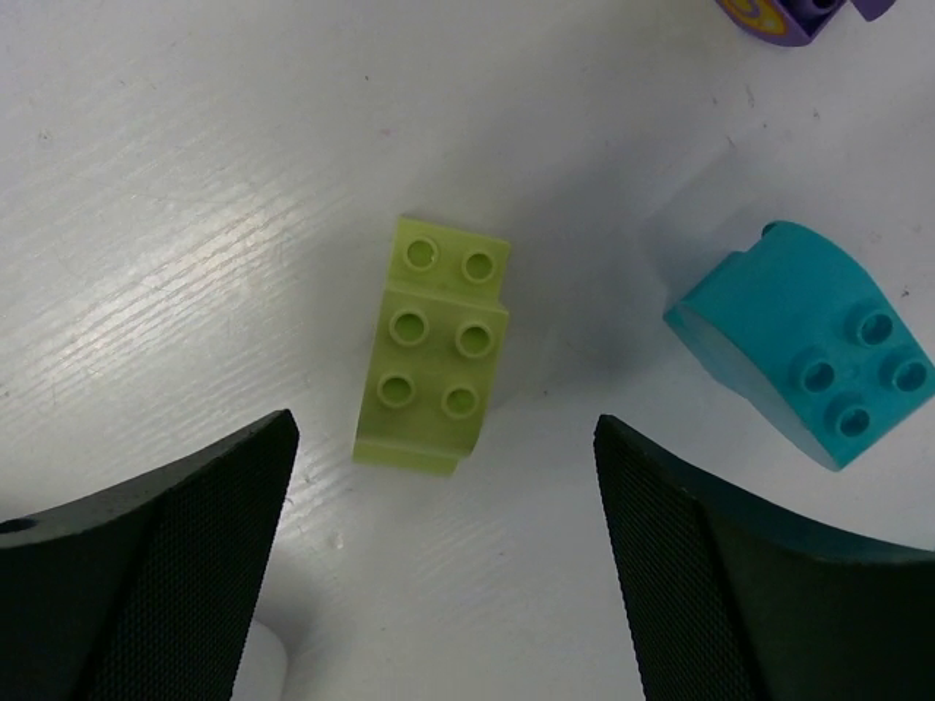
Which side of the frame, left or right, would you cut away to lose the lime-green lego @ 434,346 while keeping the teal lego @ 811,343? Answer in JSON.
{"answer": "left"}
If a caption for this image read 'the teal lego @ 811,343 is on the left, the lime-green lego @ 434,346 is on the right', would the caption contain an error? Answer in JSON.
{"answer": "yes"}
